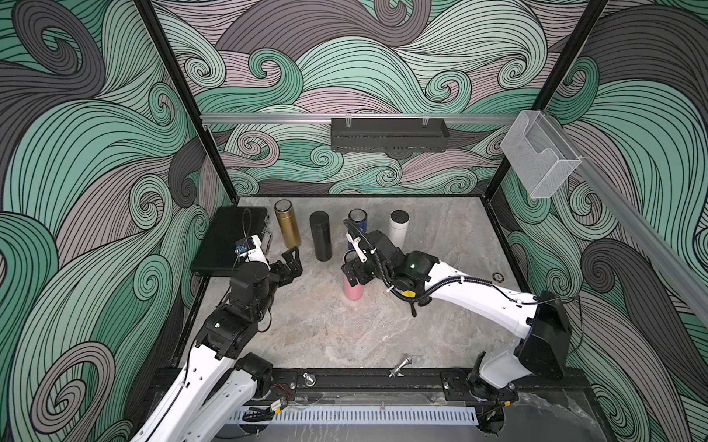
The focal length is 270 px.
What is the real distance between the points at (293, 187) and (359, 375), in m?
0.806
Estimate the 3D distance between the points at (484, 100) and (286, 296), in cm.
97.3
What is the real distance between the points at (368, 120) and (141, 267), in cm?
82.9
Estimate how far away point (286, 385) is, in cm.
74.4
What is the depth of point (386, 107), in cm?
96.1
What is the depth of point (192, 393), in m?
0.430
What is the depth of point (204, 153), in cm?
105.1
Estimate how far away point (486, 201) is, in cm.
126.5
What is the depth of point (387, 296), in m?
0.929
